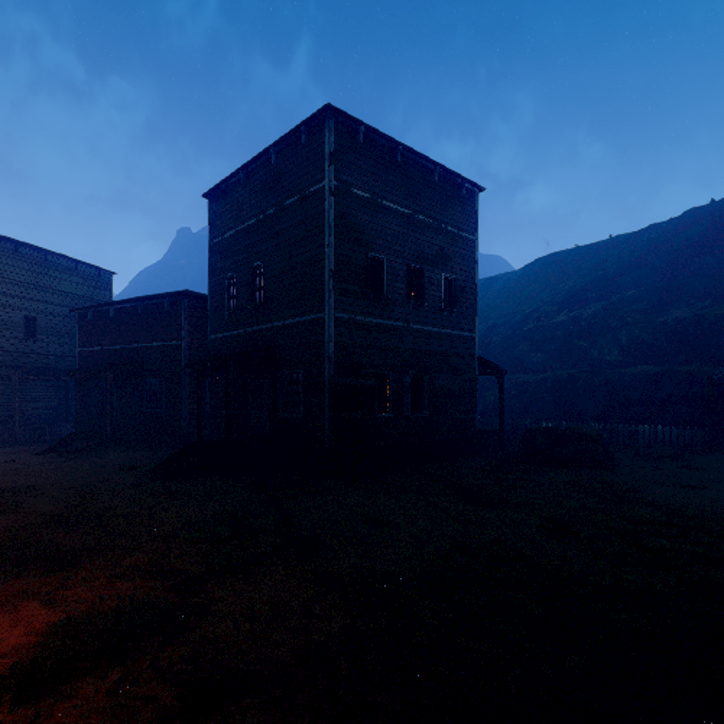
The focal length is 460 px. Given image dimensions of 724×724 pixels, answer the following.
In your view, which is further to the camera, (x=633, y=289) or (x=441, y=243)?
(x=633, y=289)

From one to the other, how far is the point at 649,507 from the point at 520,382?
23155 mm

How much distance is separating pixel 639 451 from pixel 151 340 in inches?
864

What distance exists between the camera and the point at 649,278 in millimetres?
43160

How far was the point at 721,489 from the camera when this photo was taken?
40.9 feet

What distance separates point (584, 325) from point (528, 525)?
29534 millimetres

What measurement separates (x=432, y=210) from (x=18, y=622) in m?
16.8

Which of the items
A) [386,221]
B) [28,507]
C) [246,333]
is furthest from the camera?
[246,333]

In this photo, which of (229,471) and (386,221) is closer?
(229,471)

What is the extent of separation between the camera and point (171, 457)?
14.9m

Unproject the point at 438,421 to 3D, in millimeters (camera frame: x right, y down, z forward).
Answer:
(2874, 2279, 17547)

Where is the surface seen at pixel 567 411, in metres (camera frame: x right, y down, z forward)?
(11.47, 2.82, 26.31)

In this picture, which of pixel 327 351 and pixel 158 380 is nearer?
pixel 327 351

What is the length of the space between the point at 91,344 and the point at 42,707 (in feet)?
76.6

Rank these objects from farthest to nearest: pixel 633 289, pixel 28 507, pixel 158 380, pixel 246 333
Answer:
pixel 633 289, pixel 158 380, pixel 246 333, pixel 28 507

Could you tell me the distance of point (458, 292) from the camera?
18809mm

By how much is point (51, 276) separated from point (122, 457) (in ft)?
55.0

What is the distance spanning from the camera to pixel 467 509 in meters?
10.4

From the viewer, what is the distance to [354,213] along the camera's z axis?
15.0 meters

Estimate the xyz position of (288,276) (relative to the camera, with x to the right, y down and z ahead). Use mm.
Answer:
(-2500, -2826, 15651)

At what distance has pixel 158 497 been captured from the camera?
11239mm

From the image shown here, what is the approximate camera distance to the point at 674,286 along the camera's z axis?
3649 cm

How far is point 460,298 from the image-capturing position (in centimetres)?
1886
